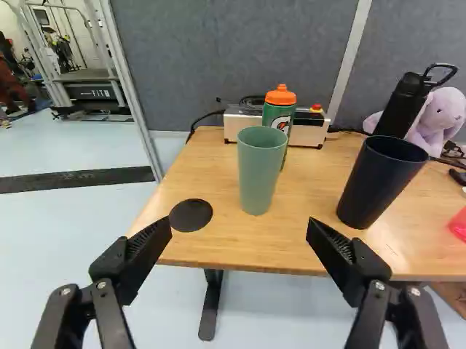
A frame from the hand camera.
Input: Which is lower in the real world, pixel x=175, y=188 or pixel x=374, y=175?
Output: pixel x=175, y=188
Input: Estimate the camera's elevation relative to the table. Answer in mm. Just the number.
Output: 295
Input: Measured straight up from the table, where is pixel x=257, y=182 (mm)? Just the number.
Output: 96
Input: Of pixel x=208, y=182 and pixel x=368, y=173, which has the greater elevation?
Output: pixel x=368, y=173
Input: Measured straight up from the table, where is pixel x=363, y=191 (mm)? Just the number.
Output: 95
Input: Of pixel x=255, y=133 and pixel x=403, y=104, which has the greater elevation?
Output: pixel x=403, y=104
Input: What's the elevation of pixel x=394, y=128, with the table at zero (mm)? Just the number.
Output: 125
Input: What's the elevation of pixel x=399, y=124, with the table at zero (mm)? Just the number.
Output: 136
